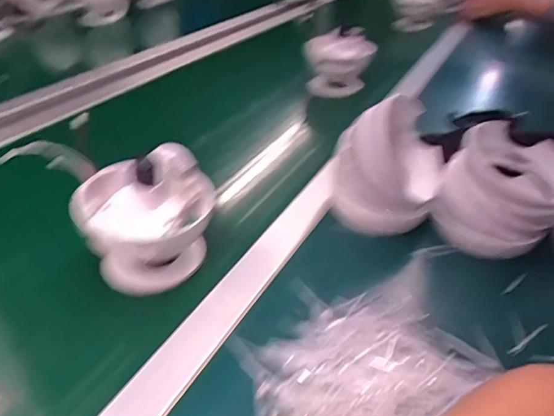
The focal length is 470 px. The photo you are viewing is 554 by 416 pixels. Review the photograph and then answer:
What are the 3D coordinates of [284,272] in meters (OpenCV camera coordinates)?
(0.008, 0.062, 0.454)

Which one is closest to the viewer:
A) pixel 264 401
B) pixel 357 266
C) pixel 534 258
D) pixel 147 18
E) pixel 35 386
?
pixel 264 401

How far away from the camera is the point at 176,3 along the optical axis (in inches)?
54.75

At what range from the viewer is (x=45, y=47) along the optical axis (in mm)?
1300

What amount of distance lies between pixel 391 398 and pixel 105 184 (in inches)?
12.07

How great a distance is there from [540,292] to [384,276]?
0.534 ft

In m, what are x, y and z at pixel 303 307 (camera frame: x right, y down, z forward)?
(0.024, 0.090, 0.422)

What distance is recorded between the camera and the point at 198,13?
4.636ft

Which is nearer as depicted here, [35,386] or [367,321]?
[367,321]

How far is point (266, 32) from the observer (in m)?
0.839

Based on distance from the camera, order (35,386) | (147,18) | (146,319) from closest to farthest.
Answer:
(35,386) → (146,319) → (147,18)

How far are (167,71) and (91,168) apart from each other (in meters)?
0.464

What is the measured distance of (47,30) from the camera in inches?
50.14

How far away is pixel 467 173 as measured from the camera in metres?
0.478

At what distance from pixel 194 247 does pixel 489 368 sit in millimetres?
287

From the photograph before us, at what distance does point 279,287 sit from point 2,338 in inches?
19.44

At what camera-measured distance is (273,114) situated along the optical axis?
925 millimetres

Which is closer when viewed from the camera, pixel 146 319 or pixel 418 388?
pixel 418 388

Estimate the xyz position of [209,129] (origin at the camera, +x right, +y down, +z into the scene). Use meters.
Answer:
(-0.130, -0.151, 0.905)

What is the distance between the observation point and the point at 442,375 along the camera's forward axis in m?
0.369

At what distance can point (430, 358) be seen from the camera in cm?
38.0

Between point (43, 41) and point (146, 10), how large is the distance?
30.8 centimetres

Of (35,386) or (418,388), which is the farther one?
(35,386)
